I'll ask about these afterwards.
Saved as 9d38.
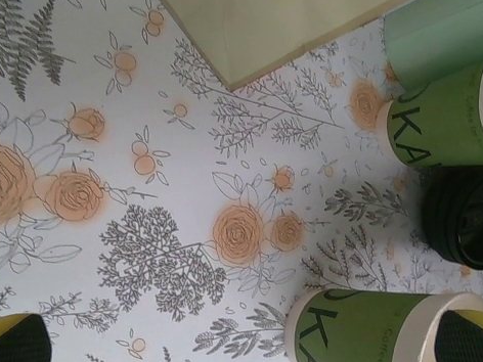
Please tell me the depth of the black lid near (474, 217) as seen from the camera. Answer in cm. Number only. 39.2
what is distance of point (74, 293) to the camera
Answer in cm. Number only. 20.5
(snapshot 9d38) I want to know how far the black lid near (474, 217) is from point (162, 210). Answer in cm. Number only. 31.6
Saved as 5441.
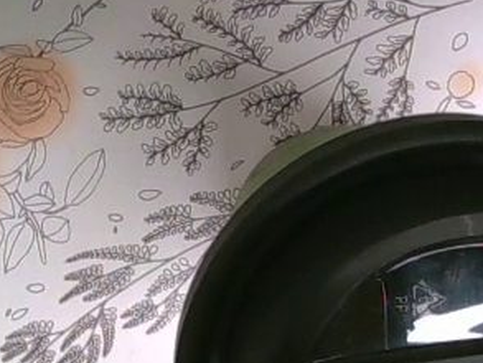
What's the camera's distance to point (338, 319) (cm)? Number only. 8.5
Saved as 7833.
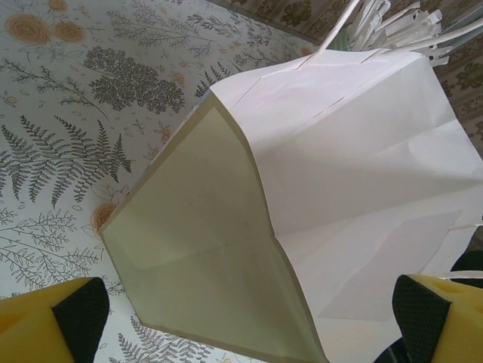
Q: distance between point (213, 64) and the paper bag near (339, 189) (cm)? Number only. 30.1
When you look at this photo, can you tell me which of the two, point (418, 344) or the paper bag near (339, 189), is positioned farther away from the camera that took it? paper bag near (339, 189)
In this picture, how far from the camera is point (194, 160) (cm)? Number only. 12.4
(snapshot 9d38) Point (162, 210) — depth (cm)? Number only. 23.7
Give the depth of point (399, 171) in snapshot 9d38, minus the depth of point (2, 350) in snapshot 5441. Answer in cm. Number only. 16.2
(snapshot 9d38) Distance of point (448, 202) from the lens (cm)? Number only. 36.2
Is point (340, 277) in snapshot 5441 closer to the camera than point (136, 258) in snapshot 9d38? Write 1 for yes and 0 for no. 1
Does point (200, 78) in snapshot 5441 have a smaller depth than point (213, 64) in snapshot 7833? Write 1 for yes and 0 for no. 1
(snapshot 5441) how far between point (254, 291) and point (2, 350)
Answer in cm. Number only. 14.6
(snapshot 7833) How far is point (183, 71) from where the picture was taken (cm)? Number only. 43.7
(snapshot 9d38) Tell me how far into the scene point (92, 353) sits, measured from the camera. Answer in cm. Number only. 20.8
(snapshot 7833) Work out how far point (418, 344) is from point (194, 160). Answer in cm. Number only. 9.9
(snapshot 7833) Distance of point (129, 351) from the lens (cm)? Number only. 29.0
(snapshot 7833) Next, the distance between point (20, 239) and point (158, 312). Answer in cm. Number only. 15.0
